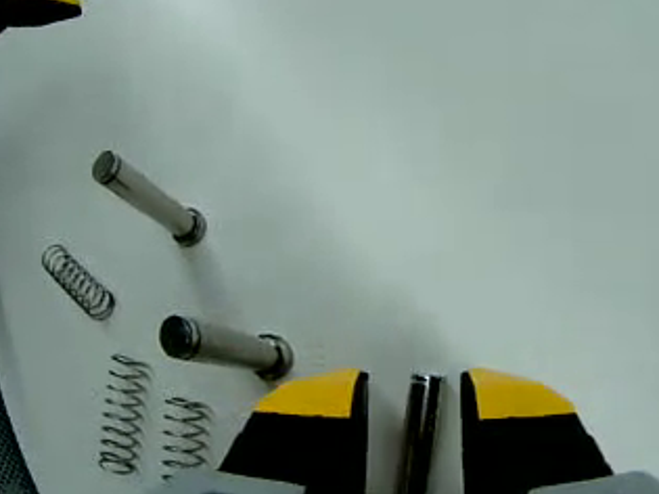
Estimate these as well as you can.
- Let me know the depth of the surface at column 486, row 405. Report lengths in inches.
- about 3.6 inches
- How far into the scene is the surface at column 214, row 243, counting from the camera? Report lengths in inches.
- about 7.3 inches
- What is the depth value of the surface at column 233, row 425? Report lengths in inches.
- about 6.2 inches
